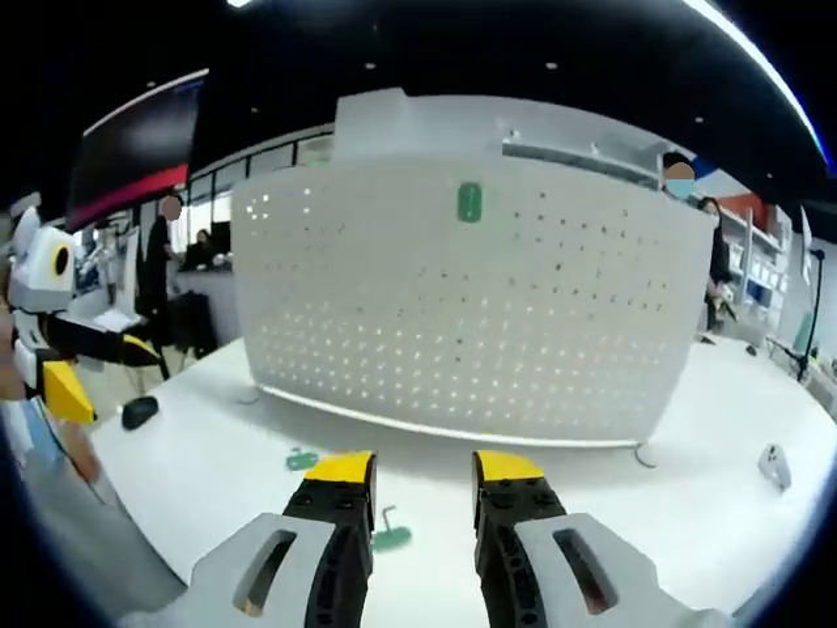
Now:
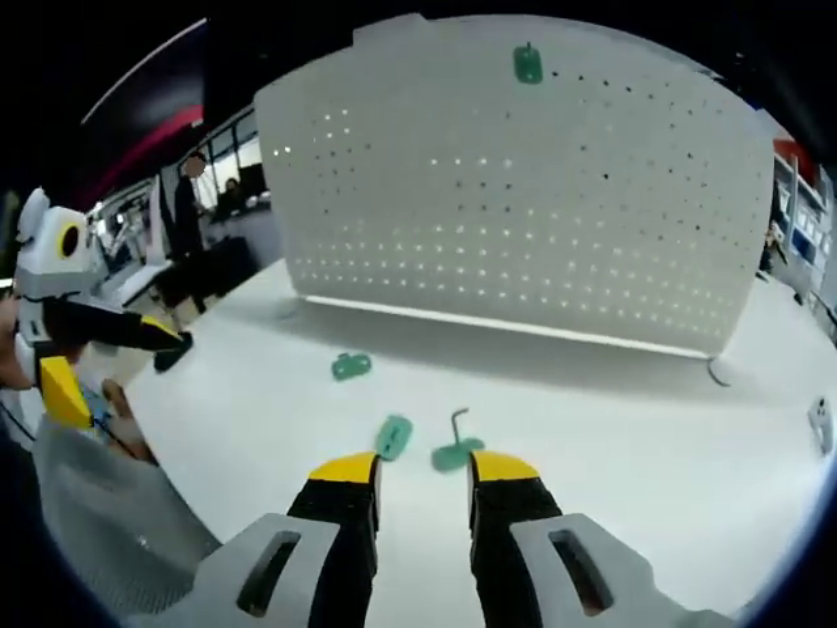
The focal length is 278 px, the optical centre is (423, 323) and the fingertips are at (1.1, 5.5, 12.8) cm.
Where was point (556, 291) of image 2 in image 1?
[492, 394]
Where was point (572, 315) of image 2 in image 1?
[507, 415]
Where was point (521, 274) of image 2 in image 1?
[459, 381]
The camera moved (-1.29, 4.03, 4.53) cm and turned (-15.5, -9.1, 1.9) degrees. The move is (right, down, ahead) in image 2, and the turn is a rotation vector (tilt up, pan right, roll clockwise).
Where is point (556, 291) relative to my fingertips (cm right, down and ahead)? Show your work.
Same point in image 1: (492, 394)
Lens distortion: too large to triangulate
Depth by eye ≈ 29.4 cm
Right of the camera ≈ 15.4 cm
Down from the camera ≈ -3.8 cm
Offset = (right, down, depth) − fingertips = (15.4, -3.8, 29.4) − (1.1, 5.5, 12.8) = (14.3, -9.3, 16.6) cm
Would closing now pinch that exact spot? no
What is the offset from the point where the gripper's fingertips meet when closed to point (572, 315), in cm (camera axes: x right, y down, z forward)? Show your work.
Same point in image 1: (507, 415)
Lens distortion: too large to triangulate
Depth by eye ≈ 30.4 cm
Right of the camera ≈ 18.1 cm
Down from the camera ≈ -0.9 cm
Offset = (right, down, depth) − fingertips = (18.1, -0.9, 30.4) − (1.1, 5.5, 12.8) = (17.0, -6.4, 17.6) cm
Would closing now pinch that exact spot? no
